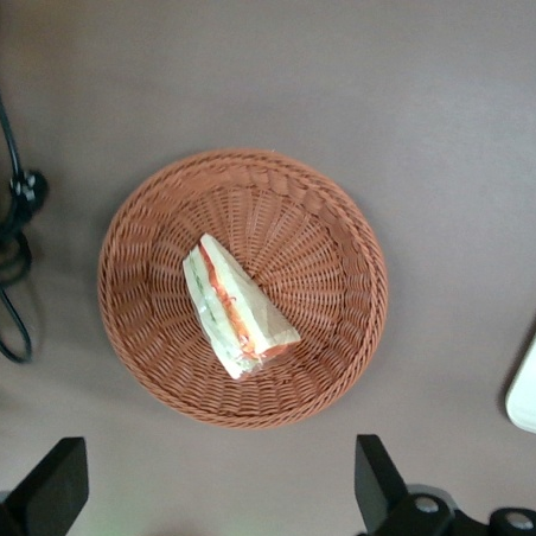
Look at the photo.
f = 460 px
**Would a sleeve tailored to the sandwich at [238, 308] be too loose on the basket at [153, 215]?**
no

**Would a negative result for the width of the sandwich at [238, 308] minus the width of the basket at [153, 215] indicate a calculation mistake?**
no

